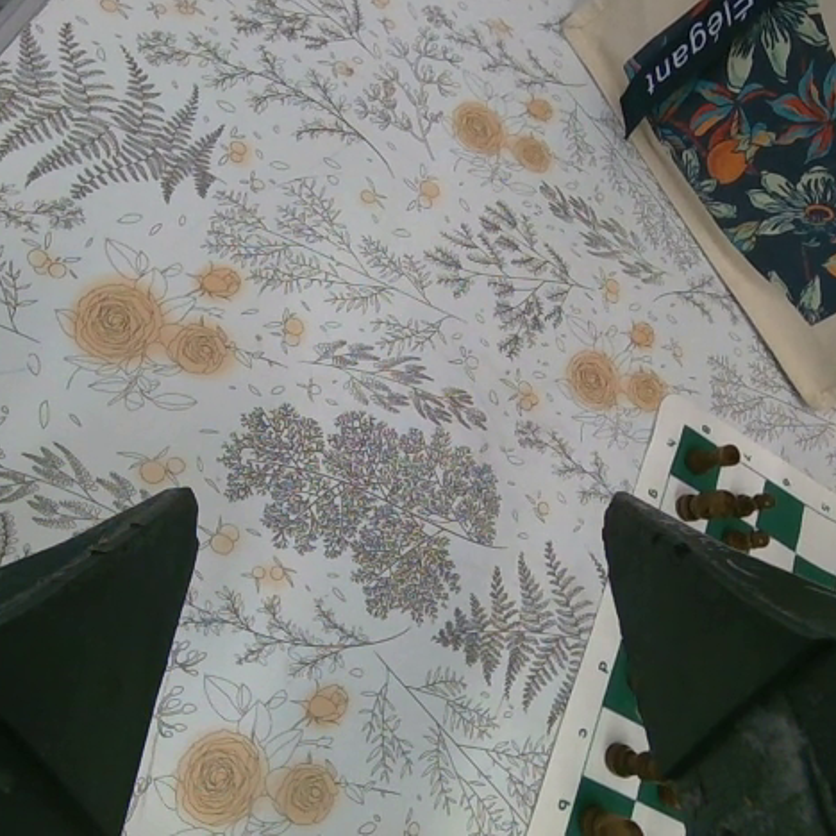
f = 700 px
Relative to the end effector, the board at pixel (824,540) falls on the right.
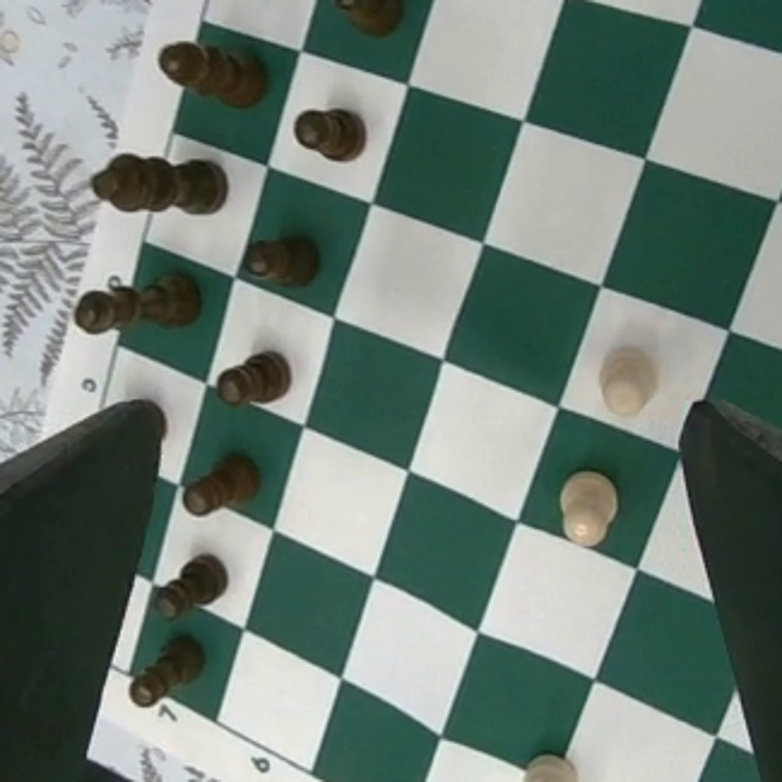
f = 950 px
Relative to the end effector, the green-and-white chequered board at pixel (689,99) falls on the right.
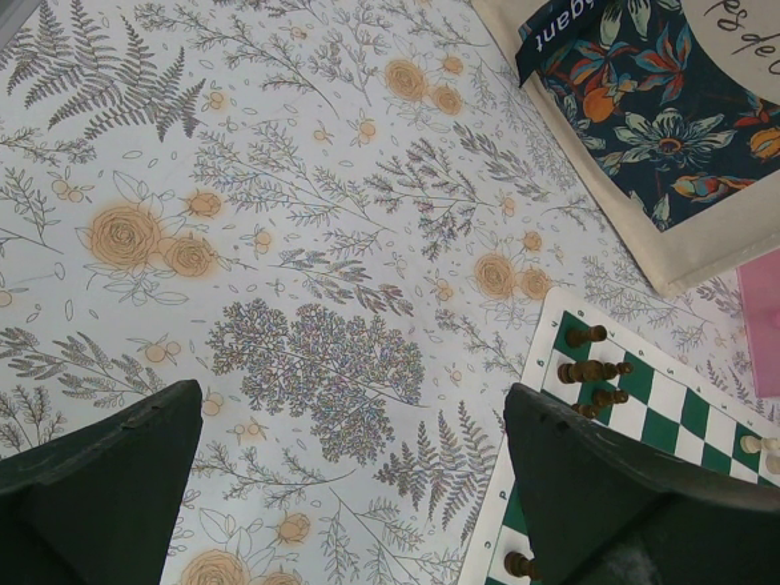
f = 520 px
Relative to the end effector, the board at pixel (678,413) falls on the right.
